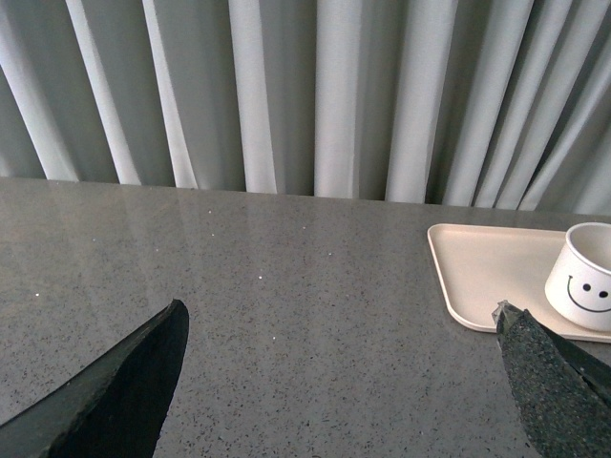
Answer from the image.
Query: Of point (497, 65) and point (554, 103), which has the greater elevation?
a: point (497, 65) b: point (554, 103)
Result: a
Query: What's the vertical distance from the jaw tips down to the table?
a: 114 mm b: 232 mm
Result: b
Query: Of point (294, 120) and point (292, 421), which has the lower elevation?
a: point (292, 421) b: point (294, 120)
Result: a
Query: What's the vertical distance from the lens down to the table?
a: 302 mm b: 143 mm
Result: a
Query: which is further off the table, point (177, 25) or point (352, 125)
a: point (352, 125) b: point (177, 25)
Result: b
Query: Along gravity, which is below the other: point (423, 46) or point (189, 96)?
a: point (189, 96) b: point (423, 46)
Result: a
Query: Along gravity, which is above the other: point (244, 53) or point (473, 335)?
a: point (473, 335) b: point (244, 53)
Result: b
